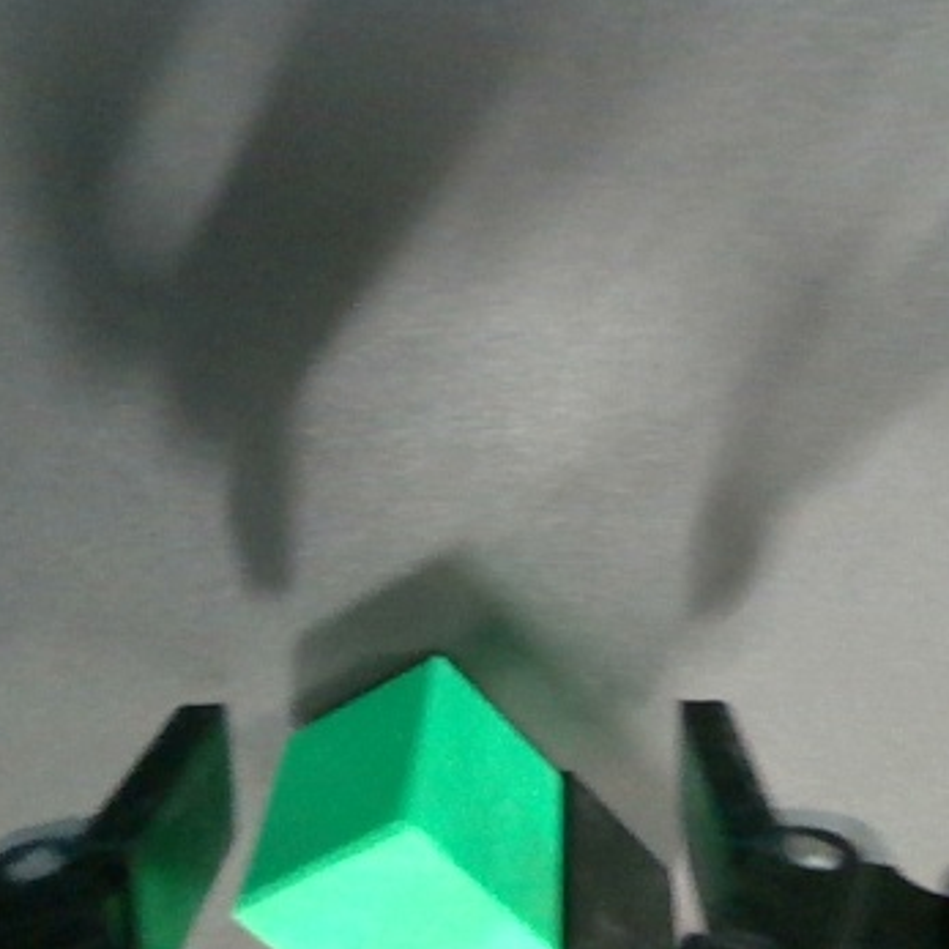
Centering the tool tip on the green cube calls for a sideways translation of 0.5cm to the left.
